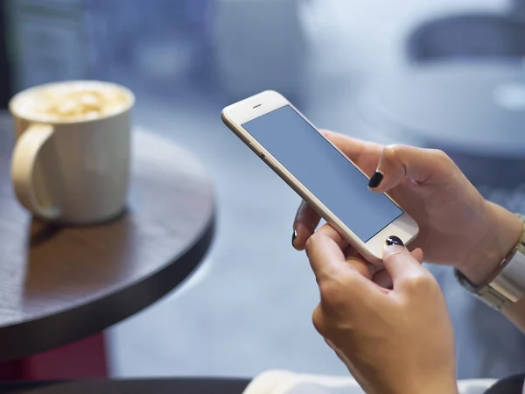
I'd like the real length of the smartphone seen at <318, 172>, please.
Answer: 0.140 metres
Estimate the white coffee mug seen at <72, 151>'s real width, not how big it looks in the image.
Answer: 0.098 metres
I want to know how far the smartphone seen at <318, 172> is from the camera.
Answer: 0.661 metres
